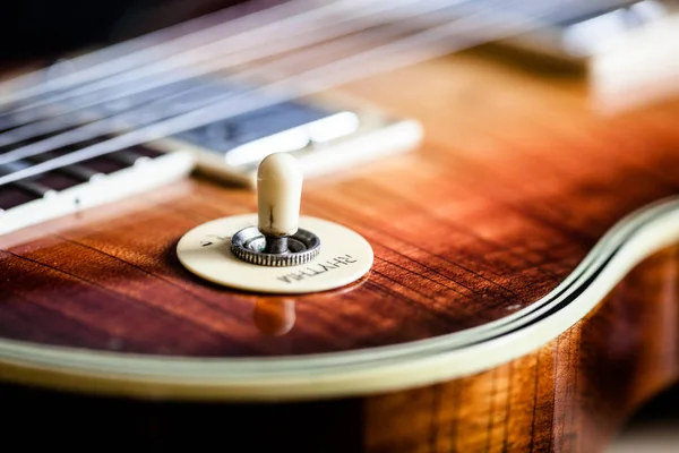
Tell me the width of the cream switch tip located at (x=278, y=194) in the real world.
0.8 cm.
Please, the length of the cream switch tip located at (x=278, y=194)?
1.4 cm.
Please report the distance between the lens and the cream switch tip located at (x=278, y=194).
25.3 cm.
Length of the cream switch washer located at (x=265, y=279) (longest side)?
3.5 cm.
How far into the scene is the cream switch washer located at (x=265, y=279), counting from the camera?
25.2 cm.
